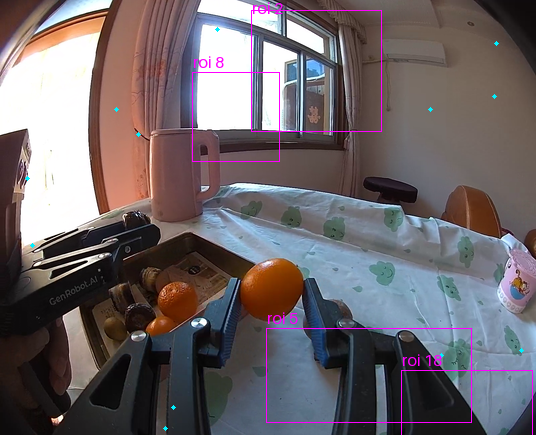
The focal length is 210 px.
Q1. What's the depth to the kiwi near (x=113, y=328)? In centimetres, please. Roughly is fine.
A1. approximately 15cm

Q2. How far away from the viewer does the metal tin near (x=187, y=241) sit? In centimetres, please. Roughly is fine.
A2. approximately 30cm

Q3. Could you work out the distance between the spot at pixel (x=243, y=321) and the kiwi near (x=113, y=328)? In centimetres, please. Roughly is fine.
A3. approximately 15cm

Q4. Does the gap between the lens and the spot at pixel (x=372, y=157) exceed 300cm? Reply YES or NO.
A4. NO

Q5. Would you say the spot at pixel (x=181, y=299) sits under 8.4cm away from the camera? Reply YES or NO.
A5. NO

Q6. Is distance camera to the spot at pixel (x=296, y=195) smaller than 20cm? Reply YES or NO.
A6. NO

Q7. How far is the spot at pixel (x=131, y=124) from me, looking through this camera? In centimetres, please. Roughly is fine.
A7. approximately 77cm

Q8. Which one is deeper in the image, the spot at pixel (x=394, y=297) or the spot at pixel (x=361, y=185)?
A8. the spot at pixel (x=361, y=185)

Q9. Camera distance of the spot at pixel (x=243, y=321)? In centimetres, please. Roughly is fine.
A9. approximately 21cm

